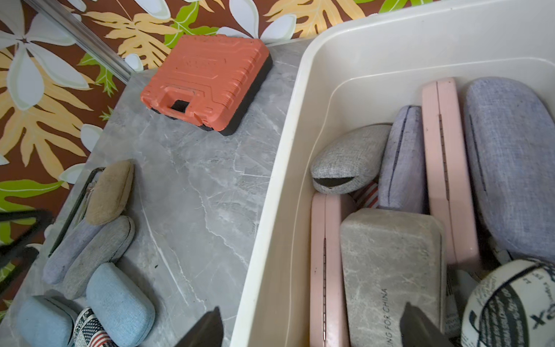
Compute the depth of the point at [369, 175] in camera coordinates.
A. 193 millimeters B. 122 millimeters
A.
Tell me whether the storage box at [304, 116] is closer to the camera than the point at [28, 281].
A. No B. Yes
B.
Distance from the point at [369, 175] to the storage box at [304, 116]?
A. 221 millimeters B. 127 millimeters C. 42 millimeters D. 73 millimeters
D.
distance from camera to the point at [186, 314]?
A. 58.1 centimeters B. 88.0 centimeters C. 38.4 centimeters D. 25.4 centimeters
C.
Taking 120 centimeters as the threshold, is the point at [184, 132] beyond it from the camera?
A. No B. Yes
A.
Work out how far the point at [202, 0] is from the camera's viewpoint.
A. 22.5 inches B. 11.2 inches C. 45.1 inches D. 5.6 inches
A.
